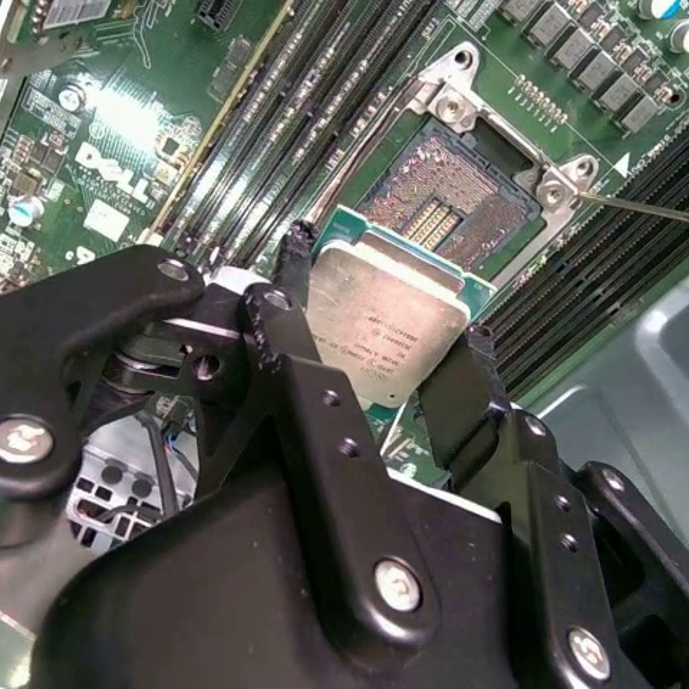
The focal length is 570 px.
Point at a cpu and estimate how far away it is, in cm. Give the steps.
Pixel: (383, 346)
Opposite edges: (310, 274), (443, 357)
Apparent size = √((443 - 310)² + (357 - 274)²) = 157 px
Actual size ≈ 4.1 cm
Distance = focal length × actual size / apparent size = 570 × 4.1 / 157 = 14.9 cm
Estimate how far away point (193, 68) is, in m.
0.176
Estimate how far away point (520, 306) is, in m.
0.218
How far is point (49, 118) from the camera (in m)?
0.184
